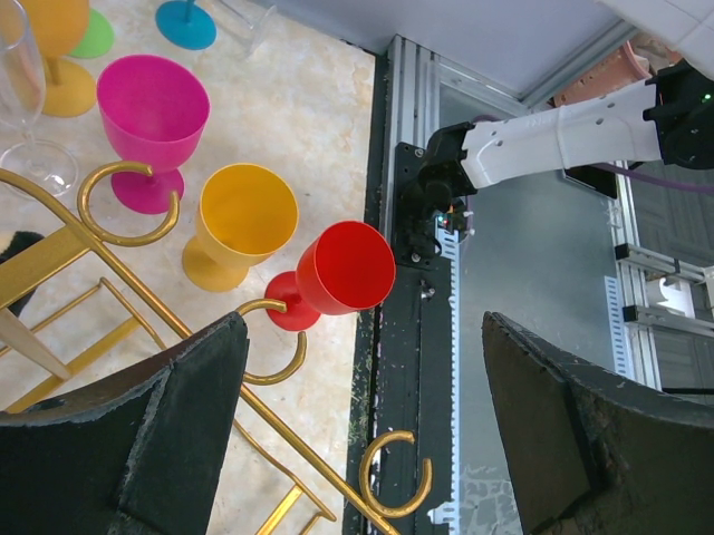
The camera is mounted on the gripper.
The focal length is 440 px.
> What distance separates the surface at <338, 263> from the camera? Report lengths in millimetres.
I'd estimate 460 mm.
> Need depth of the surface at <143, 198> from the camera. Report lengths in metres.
Approximately 0.484 m.
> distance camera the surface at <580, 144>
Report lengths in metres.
It's roughly 0.436 m from the lens.
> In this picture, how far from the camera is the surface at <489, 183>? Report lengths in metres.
About 0.517 m from the camera.
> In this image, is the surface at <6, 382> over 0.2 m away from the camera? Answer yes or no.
yes
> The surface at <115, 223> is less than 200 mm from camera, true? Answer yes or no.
no
